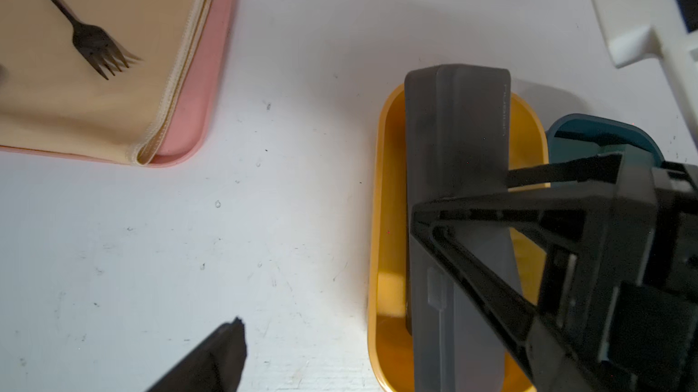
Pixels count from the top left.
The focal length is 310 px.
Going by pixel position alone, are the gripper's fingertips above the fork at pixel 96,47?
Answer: no
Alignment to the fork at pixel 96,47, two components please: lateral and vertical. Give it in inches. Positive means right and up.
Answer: (-9, 2)
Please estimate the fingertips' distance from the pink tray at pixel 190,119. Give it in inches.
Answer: 10
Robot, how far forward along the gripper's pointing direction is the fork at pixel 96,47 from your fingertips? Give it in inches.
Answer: 8
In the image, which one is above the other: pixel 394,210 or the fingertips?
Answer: pixel 394,210
